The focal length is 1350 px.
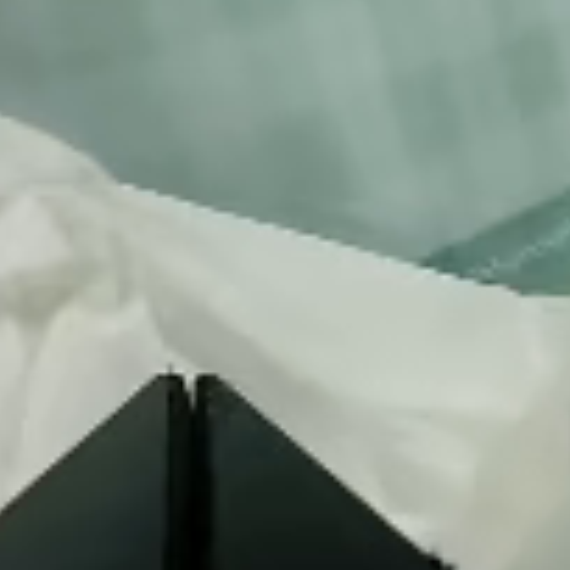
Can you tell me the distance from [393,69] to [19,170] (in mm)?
185

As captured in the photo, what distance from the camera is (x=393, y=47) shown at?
568 millimetres

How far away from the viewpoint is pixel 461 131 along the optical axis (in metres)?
0.593

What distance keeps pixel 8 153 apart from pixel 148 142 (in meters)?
0.058

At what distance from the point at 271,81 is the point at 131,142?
0.232ft

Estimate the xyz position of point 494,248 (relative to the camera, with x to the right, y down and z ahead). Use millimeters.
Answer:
(94, -16, 608)

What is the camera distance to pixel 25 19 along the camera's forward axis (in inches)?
17.95

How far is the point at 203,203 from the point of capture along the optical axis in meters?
0.504

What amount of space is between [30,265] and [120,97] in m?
0.072

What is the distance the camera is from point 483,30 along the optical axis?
603 mm

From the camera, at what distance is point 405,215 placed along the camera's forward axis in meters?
0.572

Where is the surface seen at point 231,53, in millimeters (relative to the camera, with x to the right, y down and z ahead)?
(-20, -89, 513)

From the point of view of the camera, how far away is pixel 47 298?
1.511 ft

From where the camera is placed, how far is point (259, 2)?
522 millimetres

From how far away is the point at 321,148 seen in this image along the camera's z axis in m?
0.542

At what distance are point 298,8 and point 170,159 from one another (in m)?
0.089

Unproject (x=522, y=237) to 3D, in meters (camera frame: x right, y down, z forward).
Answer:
(0.108, -0.022, 0.619)

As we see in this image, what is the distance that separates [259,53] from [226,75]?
0.019 meters
